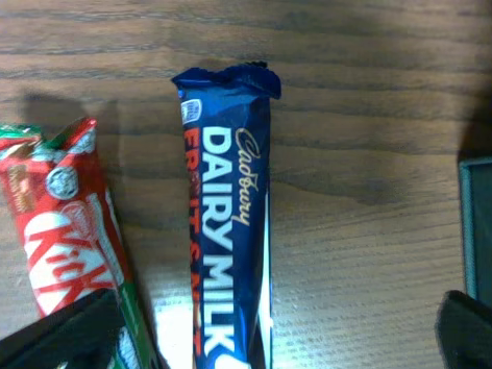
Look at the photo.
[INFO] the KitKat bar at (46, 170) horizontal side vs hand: Left
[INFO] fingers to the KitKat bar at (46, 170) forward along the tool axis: 2.1 cm
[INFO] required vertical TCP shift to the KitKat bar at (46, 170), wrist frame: 3.3 cm up
